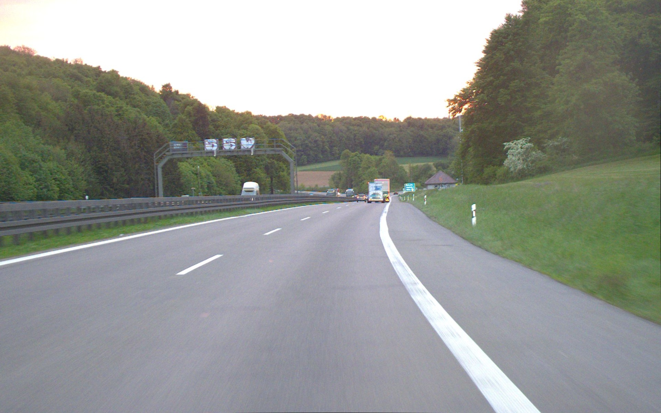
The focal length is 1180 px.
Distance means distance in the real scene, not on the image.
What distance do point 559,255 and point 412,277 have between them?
413 centimetres

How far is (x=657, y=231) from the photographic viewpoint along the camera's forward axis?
78.7ft

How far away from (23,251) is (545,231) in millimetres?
12126

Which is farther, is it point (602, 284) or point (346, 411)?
point (602, 284)

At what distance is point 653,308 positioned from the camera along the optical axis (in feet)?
48.8

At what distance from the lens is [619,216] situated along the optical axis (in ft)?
89.6

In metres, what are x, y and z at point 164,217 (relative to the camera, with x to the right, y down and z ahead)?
(-6.61, 0.60, 47.48)

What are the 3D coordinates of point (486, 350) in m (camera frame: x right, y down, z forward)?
(1.53, 1.42, 11.41)

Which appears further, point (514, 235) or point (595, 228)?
point (514, 235)

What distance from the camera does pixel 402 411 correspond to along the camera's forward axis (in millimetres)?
8301

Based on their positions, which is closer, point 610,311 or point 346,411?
point 346,411

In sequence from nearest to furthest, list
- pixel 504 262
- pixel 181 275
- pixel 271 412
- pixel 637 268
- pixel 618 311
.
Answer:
pixel 271 412
pixel 618 311
pixel 637 268
pixel 181 275
pixel 504 262

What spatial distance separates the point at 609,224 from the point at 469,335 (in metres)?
15.4

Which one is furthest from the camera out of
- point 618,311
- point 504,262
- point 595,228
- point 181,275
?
point 595,228

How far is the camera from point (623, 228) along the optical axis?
2495 centimetres

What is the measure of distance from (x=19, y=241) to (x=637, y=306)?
19.5 metres

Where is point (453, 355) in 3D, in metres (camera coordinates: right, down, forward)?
(1.18, 1.43, 11.10)

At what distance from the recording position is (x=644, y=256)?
1914 centimetres

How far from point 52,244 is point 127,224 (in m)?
11.9

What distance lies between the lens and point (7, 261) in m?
23.9

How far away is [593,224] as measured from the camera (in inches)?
1152

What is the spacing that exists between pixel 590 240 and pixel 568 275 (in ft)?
14.8

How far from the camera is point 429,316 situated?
47.2 ft
